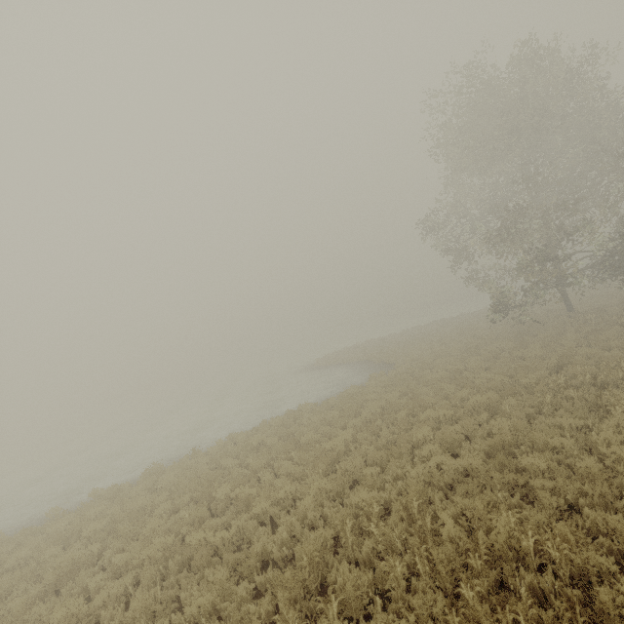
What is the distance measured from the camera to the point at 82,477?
17.9m

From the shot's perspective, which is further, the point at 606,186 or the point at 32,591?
the point at 606,186

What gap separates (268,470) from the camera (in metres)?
11.1

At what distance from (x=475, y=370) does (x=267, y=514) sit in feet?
38.5

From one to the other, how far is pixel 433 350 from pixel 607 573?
1841 cm

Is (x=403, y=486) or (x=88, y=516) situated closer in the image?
(x=403, y=486)

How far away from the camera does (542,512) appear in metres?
5.88

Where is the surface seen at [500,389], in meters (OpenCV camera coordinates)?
(7.50, 3.08, 12.40)

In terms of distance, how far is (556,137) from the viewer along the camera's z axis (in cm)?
1967

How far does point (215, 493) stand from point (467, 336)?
20430 mm

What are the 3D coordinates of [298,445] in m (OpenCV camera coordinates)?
(-0.54, 5.49, 12.86)

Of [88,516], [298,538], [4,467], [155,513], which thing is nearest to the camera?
[298,538]

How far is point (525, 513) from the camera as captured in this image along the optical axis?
5.98 m

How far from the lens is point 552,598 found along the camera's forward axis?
14.1ft

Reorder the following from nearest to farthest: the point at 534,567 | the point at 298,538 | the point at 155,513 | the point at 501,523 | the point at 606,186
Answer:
the point at 534,567 < the point at 501,523 < the point at 298,538 < the point at 155,513 < the point at 606,186

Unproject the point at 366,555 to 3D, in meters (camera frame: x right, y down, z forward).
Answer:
(1.05, 4.74, 6.08)

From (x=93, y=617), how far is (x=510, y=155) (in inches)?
1112

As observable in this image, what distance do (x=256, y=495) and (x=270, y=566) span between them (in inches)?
100

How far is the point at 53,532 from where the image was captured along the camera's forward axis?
1054cm

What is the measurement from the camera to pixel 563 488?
20.6 ft

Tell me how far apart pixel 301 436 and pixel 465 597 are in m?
8.32

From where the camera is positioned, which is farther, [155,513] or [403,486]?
[155,513]

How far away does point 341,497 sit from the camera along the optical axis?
863 centimetres
